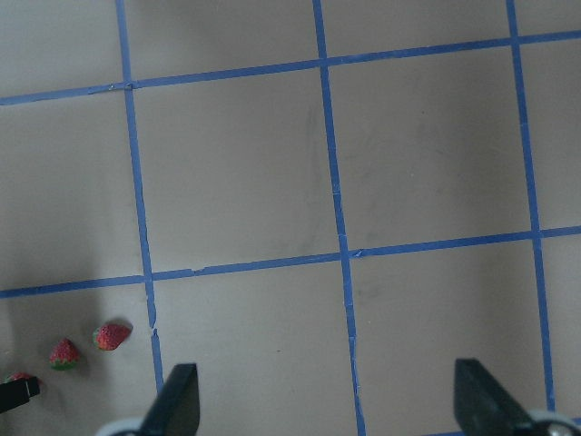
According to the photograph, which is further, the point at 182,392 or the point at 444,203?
the point at 444,203

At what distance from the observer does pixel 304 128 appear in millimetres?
516

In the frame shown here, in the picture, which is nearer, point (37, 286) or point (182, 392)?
point (182, 392)

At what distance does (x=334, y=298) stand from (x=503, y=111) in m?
0.31

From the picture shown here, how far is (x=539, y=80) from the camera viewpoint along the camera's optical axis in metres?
0.51

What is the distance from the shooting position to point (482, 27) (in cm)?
51.2

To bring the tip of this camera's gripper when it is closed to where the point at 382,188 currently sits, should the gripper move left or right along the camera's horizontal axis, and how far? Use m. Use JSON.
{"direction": "right", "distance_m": 0.099}

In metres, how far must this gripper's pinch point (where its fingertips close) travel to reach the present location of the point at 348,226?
0.37

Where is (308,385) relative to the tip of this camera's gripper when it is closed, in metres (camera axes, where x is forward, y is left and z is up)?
(0.362, -0.008, -0.148)

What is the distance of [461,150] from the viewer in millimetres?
515

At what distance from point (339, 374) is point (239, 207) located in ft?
0.79

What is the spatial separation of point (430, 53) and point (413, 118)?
0.269 feet

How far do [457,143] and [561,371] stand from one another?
0.31m

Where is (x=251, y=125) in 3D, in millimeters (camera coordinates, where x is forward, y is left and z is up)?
(517, 50, 115)

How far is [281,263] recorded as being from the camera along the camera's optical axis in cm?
52.0

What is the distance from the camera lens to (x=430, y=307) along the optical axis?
52.0cm

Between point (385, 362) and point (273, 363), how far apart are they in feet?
0.45

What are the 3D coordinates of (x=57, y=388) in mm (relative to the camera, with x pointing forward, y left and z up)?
(524, 292, -211)

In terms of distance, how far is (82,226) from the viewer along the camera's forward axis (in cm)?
52.0

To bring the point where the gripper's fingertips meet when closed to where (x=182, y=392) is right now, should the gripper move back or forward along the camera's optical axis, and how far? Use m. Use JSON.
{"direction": "back", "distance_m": 0.035}

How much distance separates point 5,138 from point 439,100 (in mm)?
536

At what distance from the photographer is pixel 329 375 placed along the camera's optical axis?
1.712ft

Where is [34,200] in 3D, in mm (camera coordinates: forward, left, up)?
(520, 318, 24)

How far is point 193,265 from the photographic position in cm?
52.0
